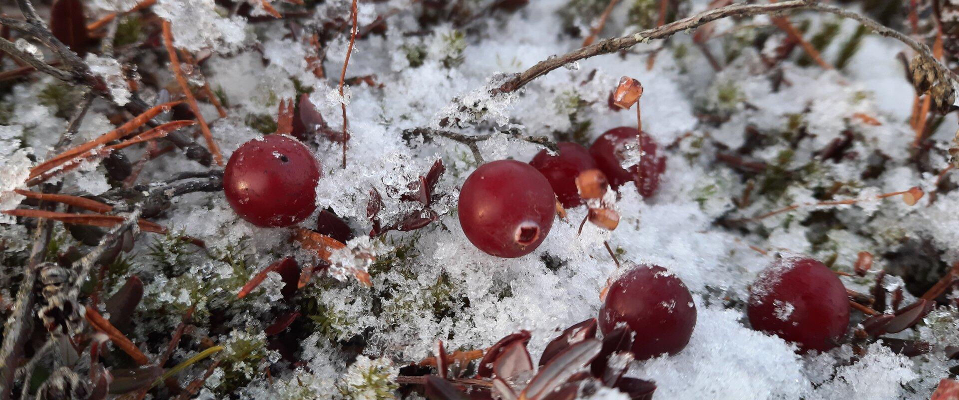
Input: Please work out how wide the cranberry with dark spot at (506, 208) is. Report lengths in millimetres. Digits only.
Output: 12
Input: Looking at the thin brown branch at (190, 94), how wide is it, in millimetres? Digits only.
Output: 1
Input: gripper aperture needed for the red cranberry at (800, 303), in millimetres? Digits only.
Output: 13
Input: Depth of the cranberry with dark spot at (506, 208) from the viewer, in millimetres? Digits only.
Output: 71
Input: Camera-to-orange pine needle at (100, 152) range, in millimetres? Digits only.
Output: 75
